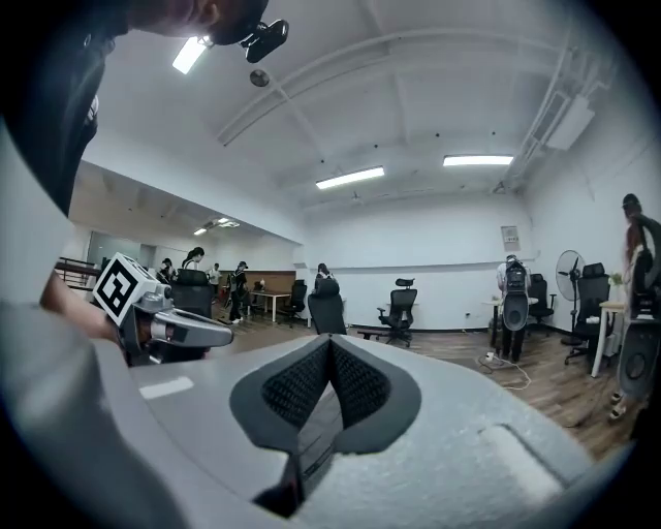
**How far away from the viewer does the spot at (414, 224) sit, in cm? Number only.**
318.8

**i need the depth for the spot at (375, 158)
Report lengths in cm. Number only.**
255.3

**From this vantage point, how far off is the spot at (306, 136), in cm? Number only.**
218.0

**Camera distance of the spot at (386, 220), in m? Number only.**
3.472

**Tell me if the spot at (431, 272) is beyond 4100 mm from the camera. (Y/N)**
N

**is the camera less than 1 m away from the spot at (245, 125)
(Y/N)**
N

